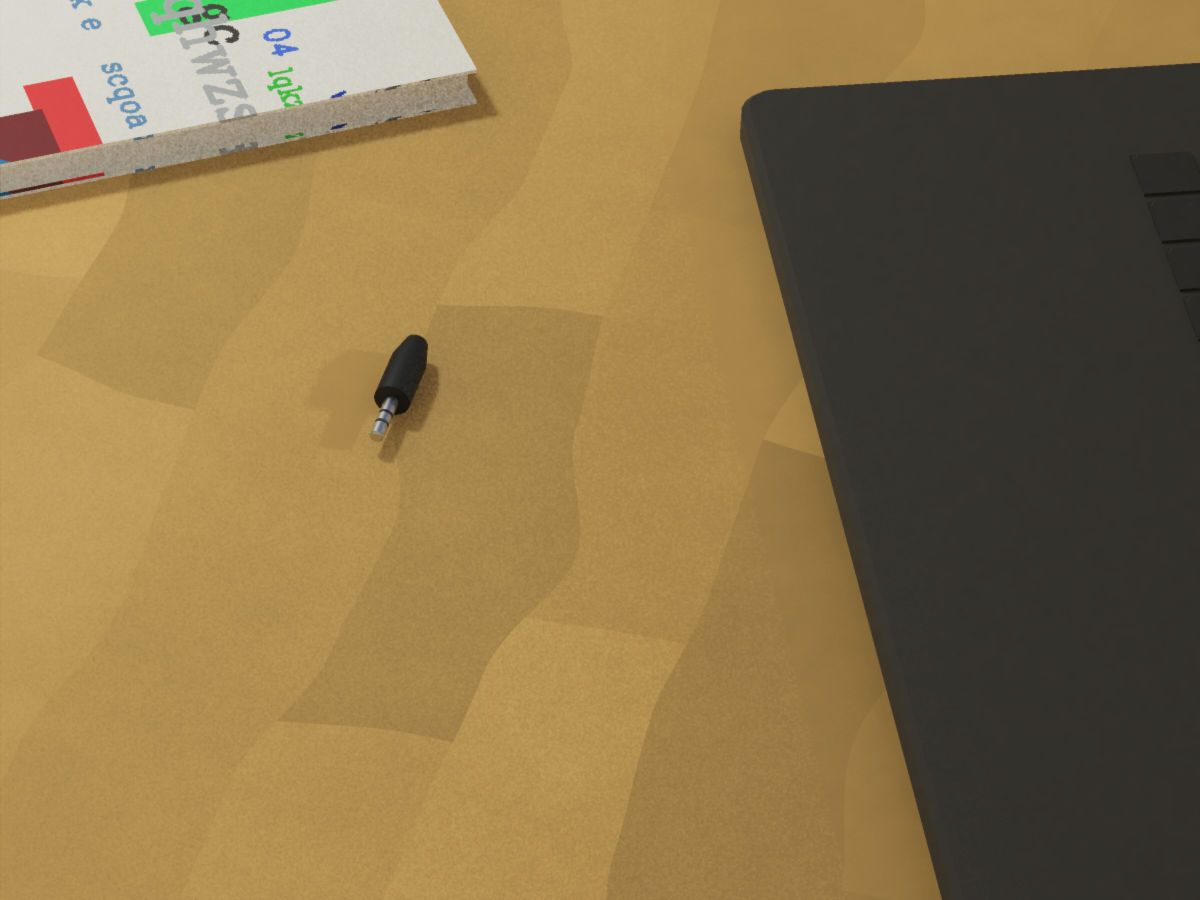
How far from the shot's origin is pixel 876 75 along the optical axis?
1.140m

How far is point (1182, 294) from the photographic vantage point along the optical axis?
1057 millimetres

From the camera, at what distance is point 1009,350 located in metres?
1.039

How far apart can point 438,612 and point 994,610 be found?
0.128m

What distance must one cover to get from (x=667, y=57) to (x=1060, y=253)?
136mm

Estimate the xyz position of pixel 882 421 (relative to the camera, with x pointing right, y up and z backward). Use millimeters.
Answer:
(68, 7, -1018)

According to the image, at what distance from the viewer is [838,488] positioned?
1007mm

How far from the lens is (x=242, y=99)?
1106 millimetres

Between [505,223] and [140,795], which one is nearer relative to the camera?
[140,795]

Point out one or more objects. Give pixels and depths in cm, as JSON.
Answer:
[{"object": "plug", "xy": [399, 382], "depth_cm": 102.8}]

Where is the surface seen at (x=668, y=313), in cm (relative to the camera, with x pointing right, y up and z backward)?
(1.7, 3.4, -106.4)

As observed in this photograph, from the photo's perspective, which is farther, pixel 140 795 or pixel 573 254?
pixel 573 254

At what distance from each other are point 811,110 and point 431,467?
160mm

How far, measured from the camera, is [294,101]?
1106 millimetres

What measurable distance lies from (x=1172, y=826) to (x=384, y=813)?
172mm

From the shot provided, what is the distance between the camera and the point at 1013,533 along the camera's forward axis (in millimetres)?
990

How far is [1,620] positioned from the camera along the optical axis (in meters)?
0.976
